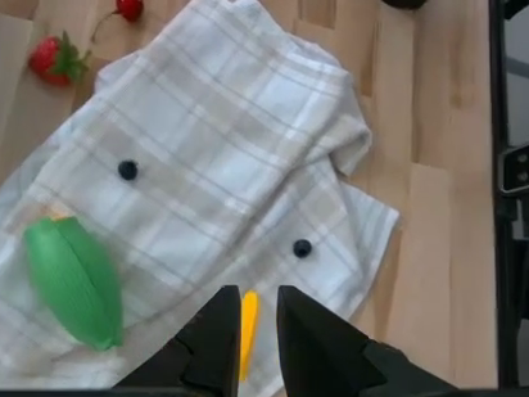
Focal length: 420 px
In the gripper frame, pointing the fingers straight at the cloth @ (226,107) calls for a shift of 0.012 meters left and 0.037 meters up.
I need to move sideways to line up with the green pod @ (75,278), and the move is 0.101 meters left.
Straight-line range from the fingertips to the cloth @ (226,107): 0.265 meters.
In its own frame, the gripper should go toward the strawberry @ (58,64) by 0.139 meters left and 0.070 meters up.
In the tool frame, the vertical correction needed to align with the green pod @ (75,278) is 0.053 meters down.
